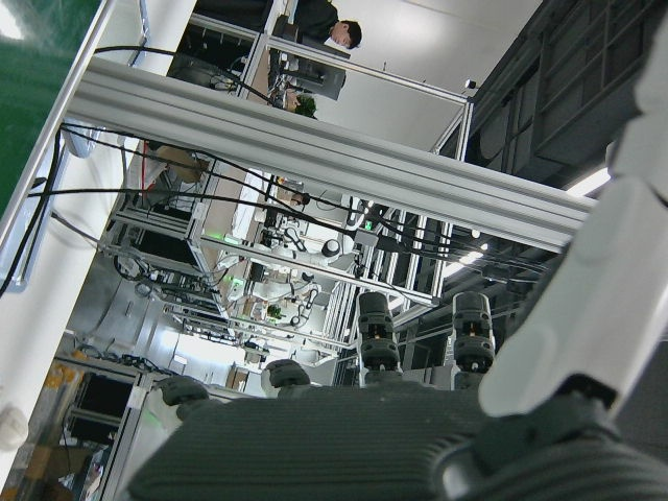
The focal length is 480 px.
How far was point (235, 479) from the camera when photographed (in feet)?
0.26

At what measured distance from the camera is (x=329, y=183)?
1.625 feet

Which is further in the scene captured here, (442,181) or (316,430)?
(442,181)

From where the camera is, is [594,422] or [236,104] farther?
[236,104]

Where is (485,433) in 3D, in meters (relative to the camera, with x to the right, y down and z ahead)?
(0.025, 0.030, 0.081)

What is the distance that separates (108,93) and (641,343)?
20.26 inches

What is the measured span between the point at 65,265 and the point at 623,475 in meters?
1.02

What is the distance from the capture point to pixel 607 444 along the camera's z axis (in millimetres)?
70

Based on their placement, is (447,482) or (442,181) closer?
(447,482)

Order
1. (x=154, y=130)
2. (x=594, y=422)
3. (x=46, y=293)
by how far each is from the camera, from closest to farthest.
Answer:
(x=594, y=422) < (x=154, y=130) < (x=46, y=293)

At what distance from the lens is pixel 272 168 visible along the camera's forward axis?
0.49m

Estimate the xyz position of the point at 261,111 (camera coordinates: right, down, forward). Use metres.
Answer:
(-0.075, -0.145, 0.490)

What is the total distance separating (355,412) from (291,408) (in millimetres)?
12

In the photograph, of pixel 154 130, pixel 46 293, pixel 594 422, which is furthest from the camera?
pixel 46 293

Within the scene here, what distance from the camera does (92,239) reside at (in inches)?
39.60

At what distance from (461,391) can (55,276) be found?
3.167 feet

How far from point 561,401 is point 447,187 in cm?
42.2

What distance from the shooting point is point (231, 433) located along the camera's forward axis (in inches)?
3.46

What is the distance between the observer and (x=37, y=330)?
877 millimetres

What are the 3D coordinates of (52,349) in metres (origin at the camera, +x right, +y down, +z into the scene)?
(-0.555, 0.187, 0.949)

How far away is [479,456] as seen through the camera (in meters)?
0.08

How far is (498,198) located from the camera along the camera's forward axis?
1.615ft

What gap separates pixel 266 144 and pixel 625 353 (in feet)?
1.46
